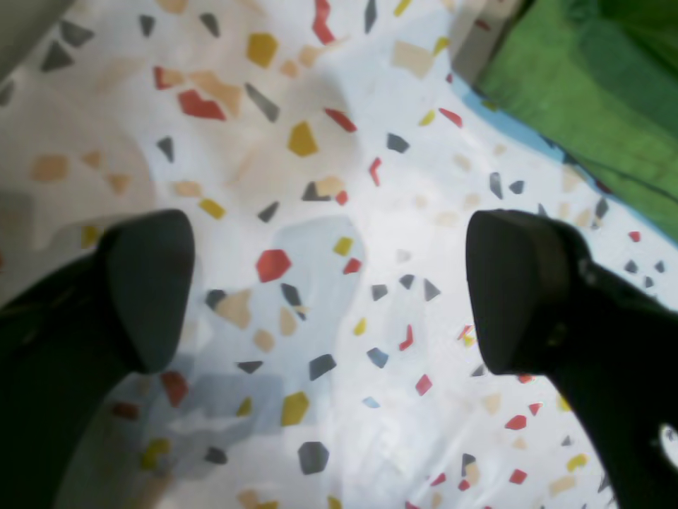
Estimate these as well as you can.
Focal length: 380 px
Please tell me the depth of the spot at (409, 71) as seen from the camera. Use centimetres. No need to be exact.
Estimated at 17 centimeters.
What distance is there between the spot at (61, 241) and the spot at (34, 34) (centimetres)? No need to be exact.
7 centimeters or so.
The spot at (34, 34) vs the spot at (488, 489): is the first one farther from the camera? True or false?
false
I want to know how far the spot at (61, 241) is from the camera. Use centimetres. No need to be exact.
Approximately 13 centimeters.
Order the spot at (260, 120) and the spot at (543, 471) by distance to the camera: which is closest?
It looks like the spot at (260, 120) is nearer.
